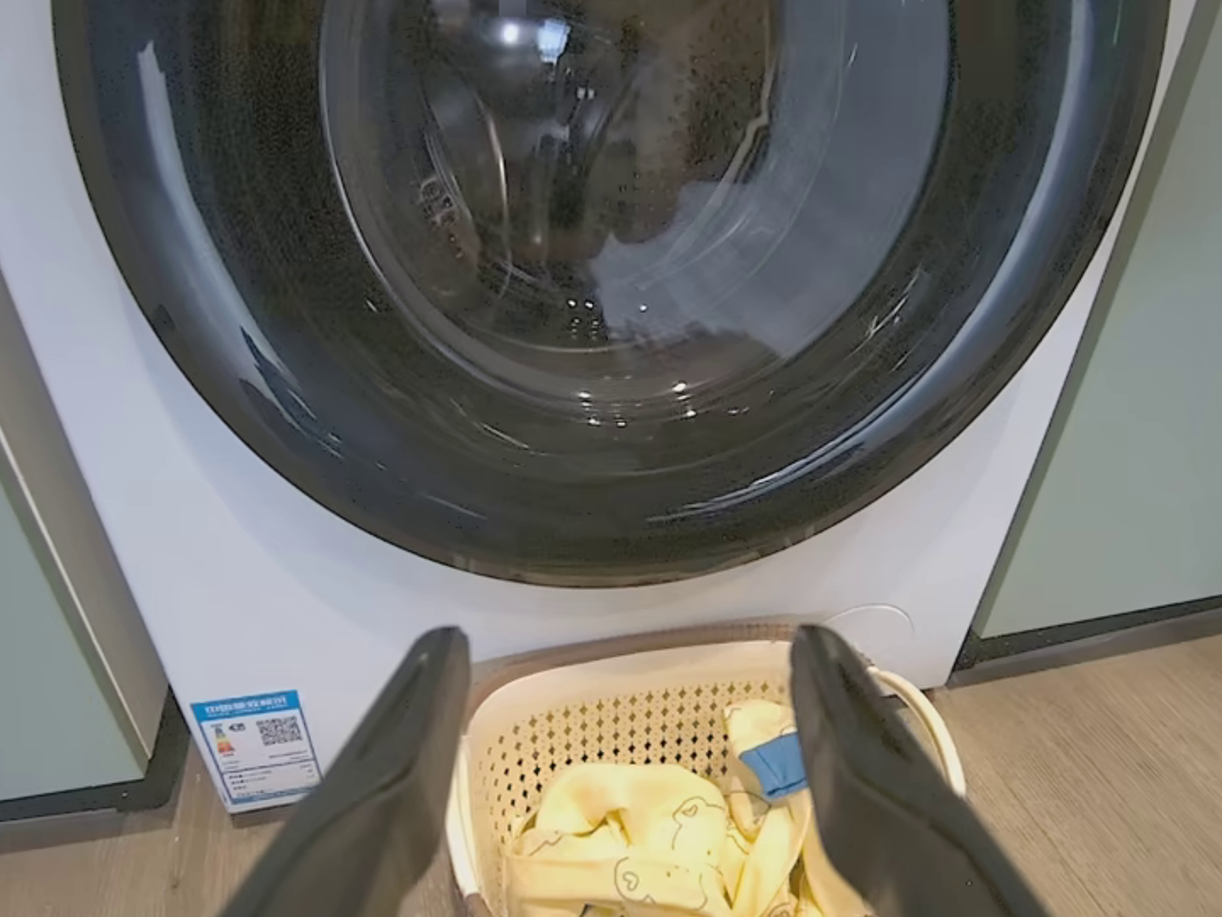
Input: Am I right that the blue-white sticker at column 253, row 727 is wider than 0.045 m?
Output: yep
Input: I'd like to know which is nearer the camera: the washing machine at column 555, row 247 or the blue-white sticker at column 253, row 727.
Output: the washing machine
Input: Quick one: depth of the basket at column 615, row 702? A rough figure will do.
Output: 61 cm
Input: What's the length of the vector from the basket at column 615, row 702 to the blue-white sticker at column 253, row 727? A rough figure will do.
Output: 25 cm
